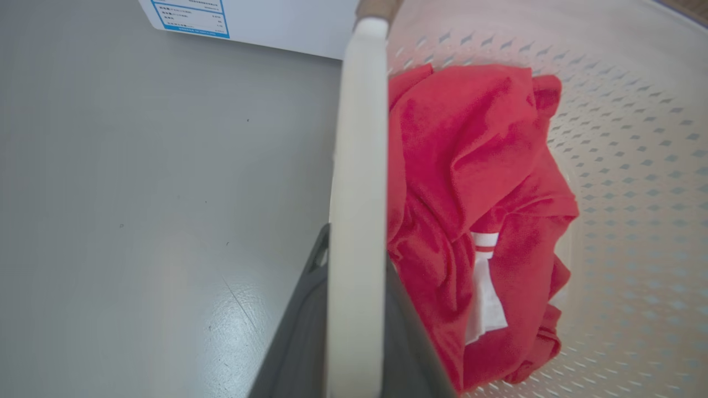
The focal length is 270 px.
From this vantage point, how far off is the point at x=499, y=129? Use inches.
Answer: It's 6 in away.
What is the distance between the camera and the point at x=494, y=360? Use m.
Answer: Roughly 0.15 m.
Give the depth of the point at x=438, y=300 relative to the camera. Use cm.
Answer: 15 cm, roughly.
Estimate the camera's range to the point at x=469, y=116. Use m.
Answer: It's 0.14 m away.
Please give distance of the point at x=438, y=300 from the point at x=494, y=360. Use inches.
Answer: Close to 2 in.
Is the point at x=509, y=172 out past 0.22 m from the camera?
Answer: no
